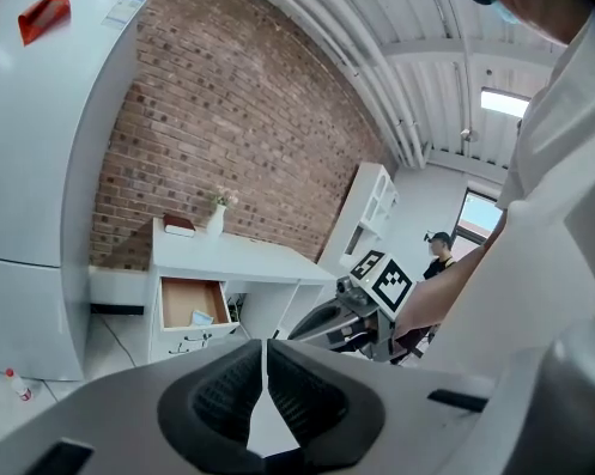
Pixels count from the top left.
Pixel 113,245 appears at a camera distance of 34 in.
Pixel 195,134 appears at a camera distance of 40 in.
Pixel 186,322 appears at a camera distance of 27 in.
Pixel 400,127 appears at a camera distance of 87 in.
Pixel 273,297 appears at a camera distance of 57 in.
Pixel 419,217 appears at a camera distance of 117 in.
